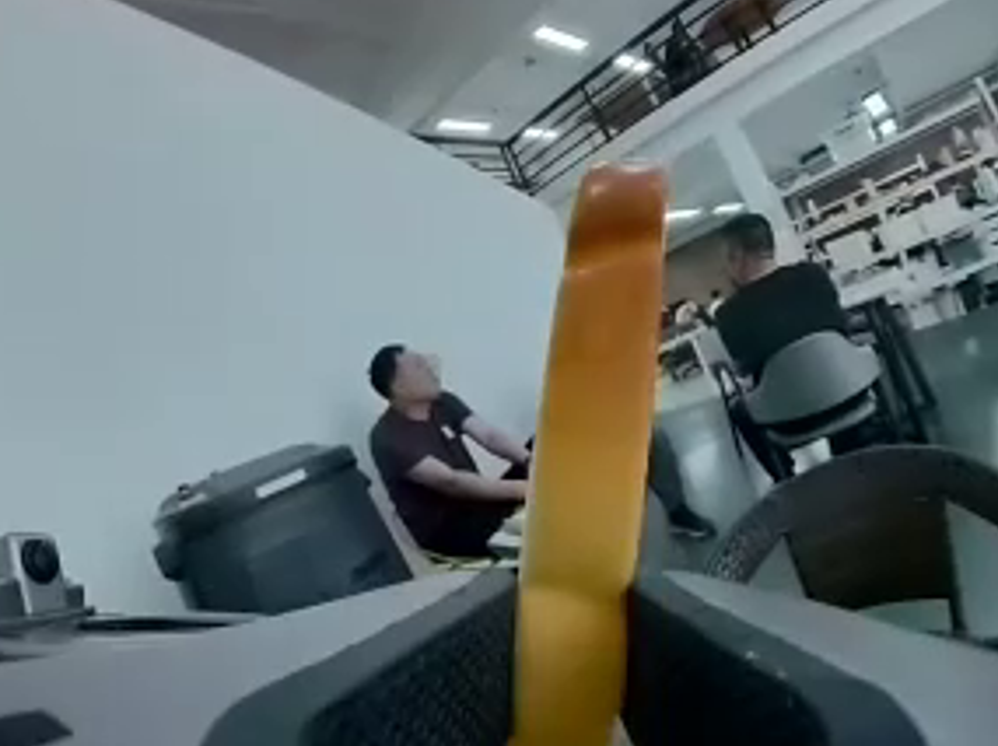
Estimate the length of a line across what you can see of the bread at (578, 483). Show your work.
Physical size ≈ 2.3 cm
Edge pixels: (533, 478), (644, 491)
Size in pixels = √((644 − 533)² + (491 − 478)²) = 112 px
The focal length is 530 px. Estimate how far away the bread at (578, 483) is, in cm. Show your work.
Depth = focal length × physical size / size in pixels = 530 × 2.3 / 112 = 10.9 cm
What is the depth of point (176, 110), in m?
1.943
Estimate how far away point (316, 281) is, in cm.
221.1
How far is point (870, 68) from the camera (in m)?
4.543
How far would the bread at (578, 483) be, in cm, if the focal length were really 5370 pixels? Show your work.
Depth = focal length × physical size / size in pixels = 5370 × 2.3 / 112 = 110.3 cm
